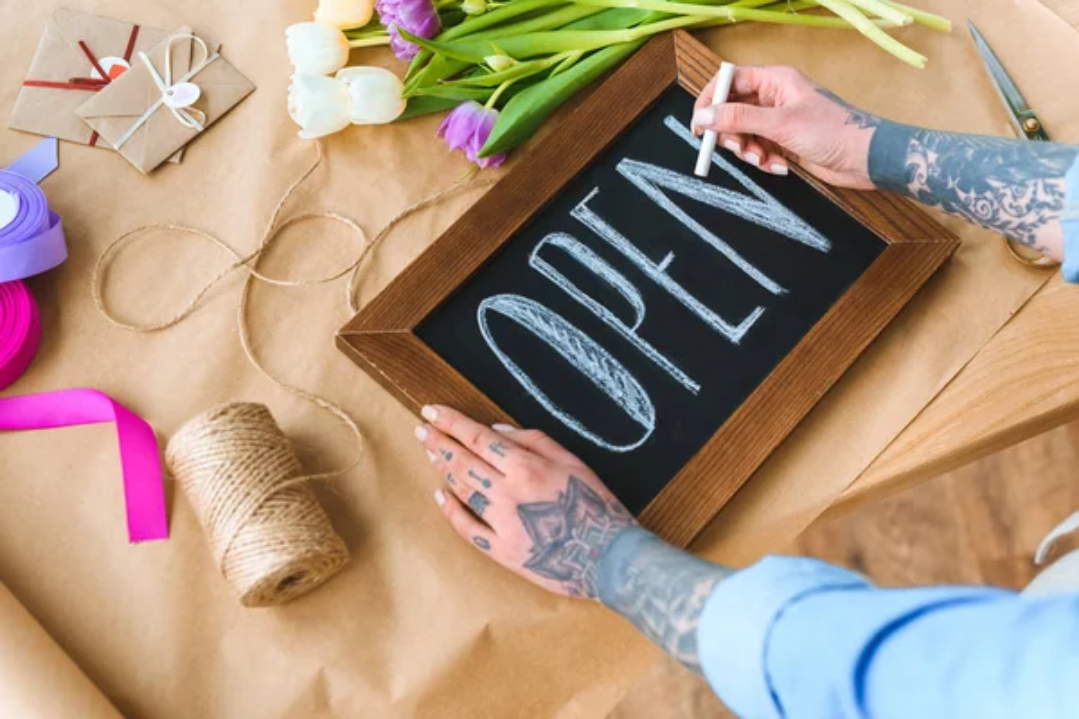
<question>Any idea how far the scissors near column 1016, row 119 is from the envelope with ribbon bow near column 166, row 99?
(a) 87.6 centimeters (b) 62.5 centimeters (c) 122.8 centimeters</question>
<answer>(b) 62.5 centimeters</answer>
<question>Is the scissors more than 80 centimeters from where the picture was taken?
(a) Yes (b) No</question>
<answer>(a) Yes</answer>
<question>Let me know the depth of the envelope with ribbon bow near column 166, row 99.
(a) 226.2 centimeters (b) 107.0 centimeters (c) 478.3 centimeters (d) 1011.1 centimeters</question>
<answer>(b) 107.0 centimeters</answer>
<question>please estimate depth for the spot at pixel column 709, row 279
(a) 59.3 centimeters (b) 34.6 centimeters (c) 101.5 centimeters (d) 20.2 centimeters</question>
<answer>(c) 101.5 centimeters</answer>
<question>What's the depth of the spot at pixel column 639, row 252 in this frame?
(a) 21.8 centimeters (b) 10.1 centimeters (c) 47.1 centimeters (d) 102.0 centimeters</question>
<answer>(d) 102.0 centimeters</answer>
